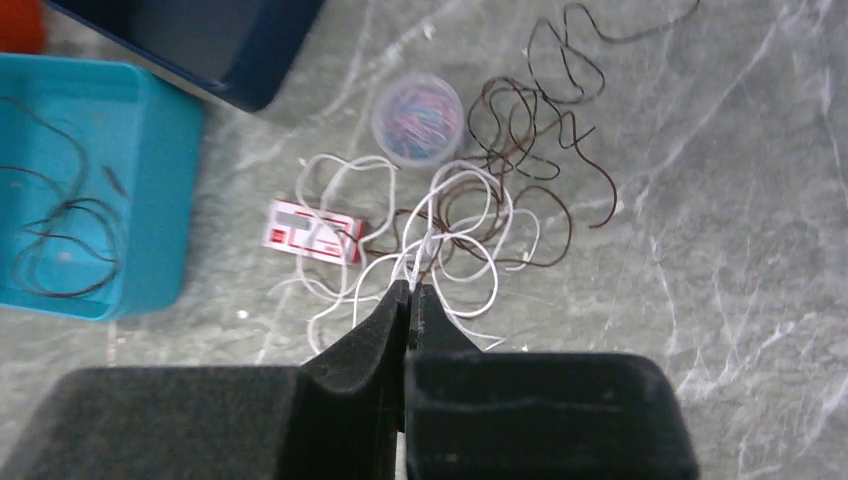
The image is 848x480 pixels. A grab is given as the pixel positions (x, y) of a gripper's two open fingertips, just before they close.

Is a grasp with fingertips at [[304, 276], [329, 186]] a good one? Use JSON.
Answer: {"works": true}

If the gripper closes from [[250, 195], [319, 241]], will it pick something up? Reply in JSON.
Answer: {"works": false, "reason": "finger_hits_object"}

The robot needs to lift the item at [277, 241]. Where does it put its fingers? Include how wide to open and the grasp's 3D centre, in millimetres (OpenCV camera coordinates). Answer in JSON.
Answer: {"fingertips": [[312, 270], [330, 195]], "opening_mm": 60, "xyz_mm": [-85, -4, 334]}

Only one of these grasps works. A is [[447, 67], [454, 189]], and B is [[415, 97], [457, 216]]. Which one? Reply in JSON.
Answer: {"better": "A", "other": "finger_hits_object"}

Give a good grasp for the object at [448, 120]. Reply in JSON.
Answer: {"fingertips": [[373, 157], [474, 103]]}

